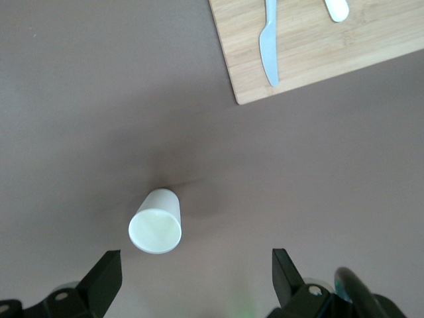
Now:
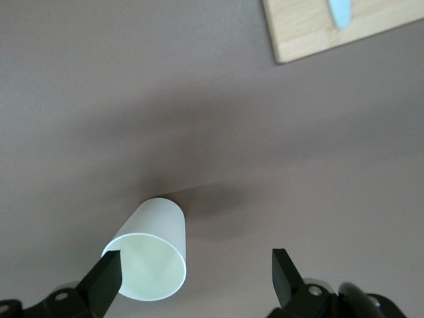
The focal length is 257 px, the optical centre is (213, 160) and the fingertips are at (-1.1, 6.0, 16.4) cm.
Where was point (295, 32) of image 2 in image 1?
[246, 87]
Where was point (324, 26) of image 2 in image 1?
[263, 84]
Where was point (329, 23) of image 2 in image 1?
[266, 83]
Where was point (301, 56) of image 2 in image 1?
[252, 101]
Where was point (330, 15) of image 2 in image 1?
[267, 78]
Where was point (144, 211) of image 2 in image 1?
[152, 197]
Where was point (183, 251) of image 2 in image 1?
[179, 221]
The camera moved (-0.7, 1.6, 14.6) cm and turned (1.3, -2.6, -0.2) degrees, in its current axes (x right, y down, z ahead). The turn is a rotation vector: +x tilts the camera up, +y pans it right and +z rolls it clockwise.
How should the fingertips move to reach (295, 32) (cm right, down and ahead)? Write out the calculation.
Match in image 1: (246, 87)
Lens distortion: small
Without the rotation = (246, 87) rotated by (-1.3, 2.6, 0.2) degrees = (258, 93)
Shift in y = 93 - 32 = 61 px
Pixels from centre = 93 - 160 = -67 px
Depth = (focal length * move down - pixels from centre * move ahead) / shift = (257 * 1.6 - (-67) * 14.6) / 61 = (411.2 - (-978.2)) / 61 = 1389.4 / 61 = 22.8 cm
Right of the camera = (x - centre x) * depth / focal length = (295 - 213) * 22.8 / 257 = 7.3 cm
Down from the camera = (y - centre y) * depth / focal length = (32 - 160) * 22.8 / 257 = -11.4 cm
From the fingertips = (right, down, depth) - fingertips = (7.3, -11.4, 22.8) - (-1.1, 6.0, 16.4) = (8.4, -17.4, 6.4) cm
Between the fingers? no
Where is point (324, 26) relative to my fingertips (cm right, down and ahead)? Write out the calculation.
Match in image 1: (263, 84)
Lens distortion: small
Without the rotation = (263, 84) rotated by (-1.3, 2.6, 0.2) degrees = (275, 90)
Shift in y = 90 - 26 = 64 px
Pixels from centre = 90 - 160 = -70 px
Depth = (focal length * move down - pixels from centre * move ahead) / shift = (257 * 1.6 - (-70) * 14.6) / 64 = (411.2 - (-1022)) / 64 = 1433.2 / 64 = 22.4 cm
Right of the camera ≈ 9.7 cm
Down from the camera ≈ -11.9 cm
From the fingertips = (right, down, depth) - fingertips = (9.7, -11.9, 22.4) - (-1.1, 6.0, 16.4) = (10.8, -17.9, 6.0) cm
Between the fingers? no
